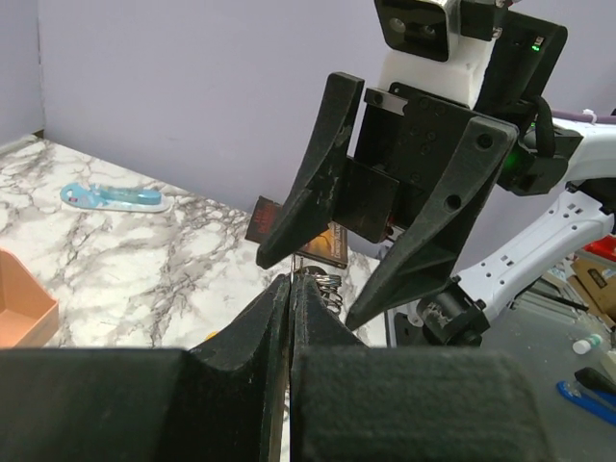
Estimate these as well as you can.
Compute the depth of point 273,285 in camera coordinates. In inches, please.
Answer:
5.1
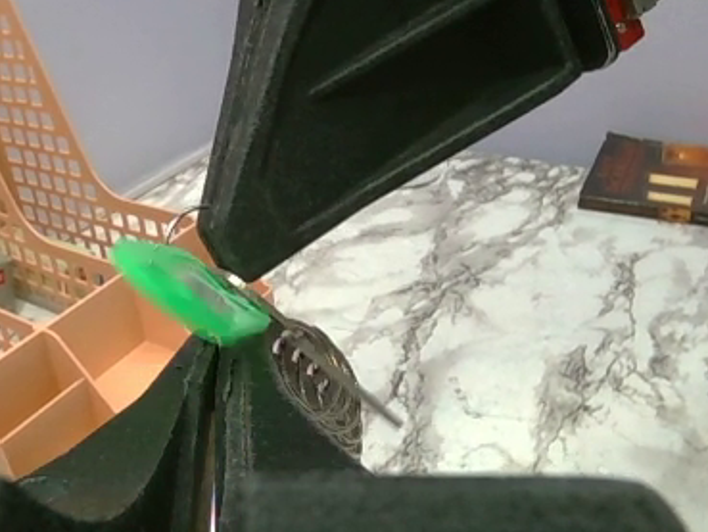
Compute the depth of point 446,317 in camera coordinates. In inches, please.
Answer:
23.7
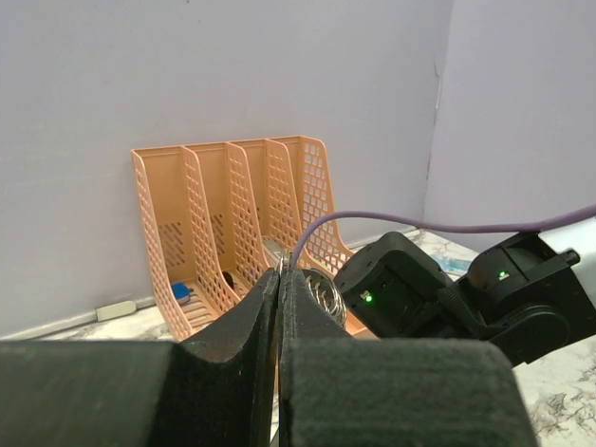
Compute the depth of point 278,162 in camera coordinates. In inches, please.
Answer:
27.2
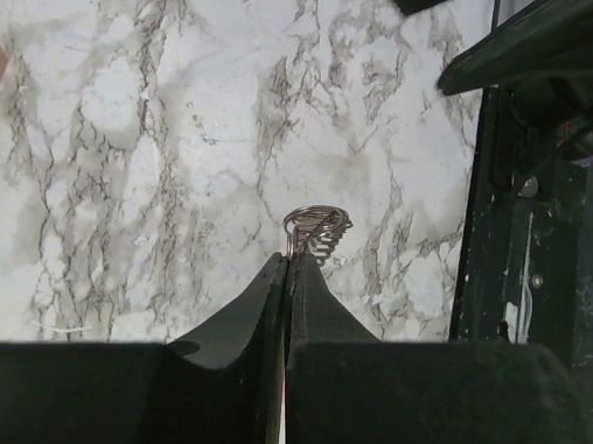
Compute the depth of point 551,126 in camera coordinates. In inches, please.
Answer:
17.5
